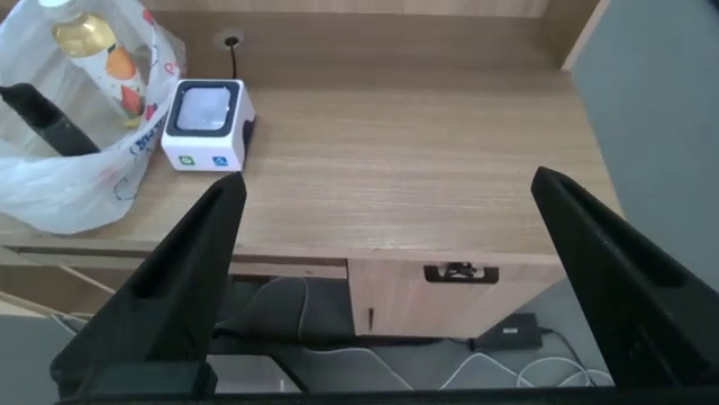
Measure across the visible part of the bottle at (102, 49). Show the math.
Real span ≈ 5.7 cm
Endpoints: (82, 68), (116, 37)
Span in the image = √((116 - 82)² + (68 - 37)²) = 46 px
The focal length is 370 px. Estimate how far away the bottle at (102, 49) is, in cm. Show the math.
Depth = focal length · real span / span in the image = 370 · 5.7 / 46 = 45.8 cm
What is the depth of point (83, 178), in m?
0.42
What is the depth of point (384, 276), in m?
0.57
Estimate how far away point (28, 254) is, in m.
0.56
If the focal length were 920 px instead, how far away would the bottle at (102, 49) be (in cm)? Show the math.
Depth = focal length · real span / span in the image = 920 · 5.7 / 46 = 114.0 cm
